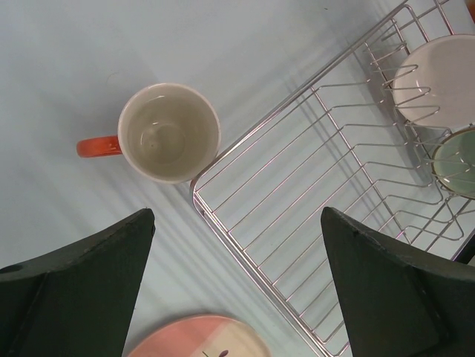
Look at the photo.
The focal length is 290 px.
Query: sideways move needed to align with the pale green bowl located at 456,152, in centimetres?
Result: 30.3 centimetres to the right
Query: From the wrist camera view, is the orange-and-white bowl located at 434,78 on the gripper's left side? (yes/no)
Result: no
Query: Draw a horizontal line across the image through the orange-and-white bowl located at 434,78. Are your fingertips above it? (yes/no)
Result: no
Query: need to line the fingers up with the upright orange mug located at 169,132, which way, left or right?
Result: left
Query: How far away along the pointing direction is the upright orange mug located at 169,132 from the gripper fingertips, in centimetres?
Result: 16.7 centimetres
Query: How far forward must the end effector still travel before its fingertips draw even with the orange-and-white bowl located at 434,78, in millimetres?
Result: 257 millimetres
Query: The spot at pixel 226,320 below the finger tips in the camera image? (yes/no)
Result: yes
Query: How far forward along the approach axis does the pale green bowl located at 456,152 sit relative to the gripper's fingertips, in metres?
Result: 0.200 metres
